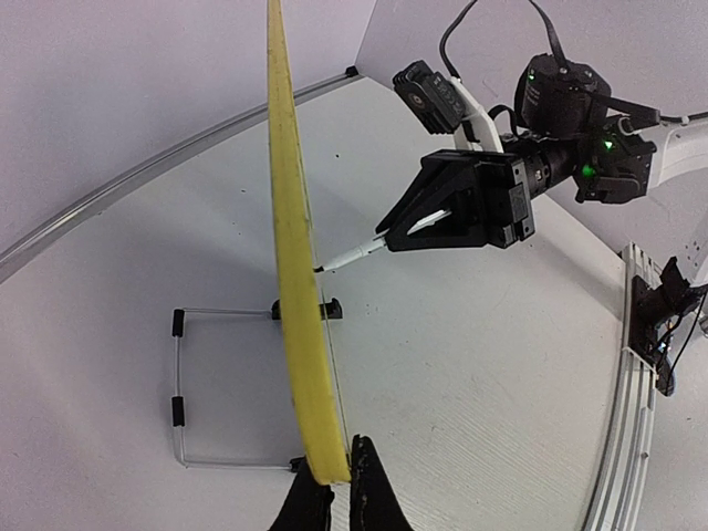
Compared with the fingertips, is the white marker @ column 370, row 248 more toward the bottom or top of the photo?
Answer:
top
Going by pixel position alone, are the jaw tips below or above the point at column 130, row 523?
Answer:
above
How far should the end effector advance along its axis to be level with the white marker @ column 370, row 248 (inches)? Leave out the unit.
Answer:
7.1
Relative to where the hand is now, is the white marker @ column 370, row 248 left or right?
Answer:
right
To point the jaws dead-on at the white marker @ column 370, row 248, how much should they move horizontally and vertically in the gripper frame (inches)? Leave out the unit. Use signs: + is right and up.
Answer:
[0.7, -0.8]
